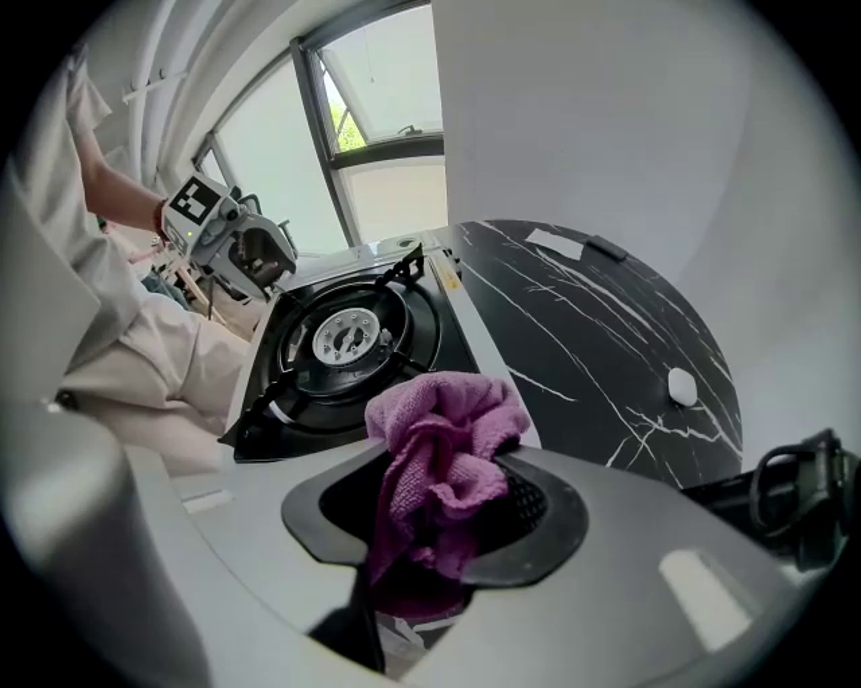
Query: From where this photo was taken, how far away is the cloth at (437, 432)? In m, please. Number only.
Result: 0.084
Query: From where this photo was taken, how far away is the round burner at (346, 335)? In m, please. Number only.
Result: 0.193
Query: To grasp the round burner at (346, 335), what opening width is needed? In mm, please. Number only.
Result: 70
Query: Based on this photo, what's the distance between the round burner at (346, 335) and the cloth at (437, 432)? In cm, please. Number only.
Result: 14.8
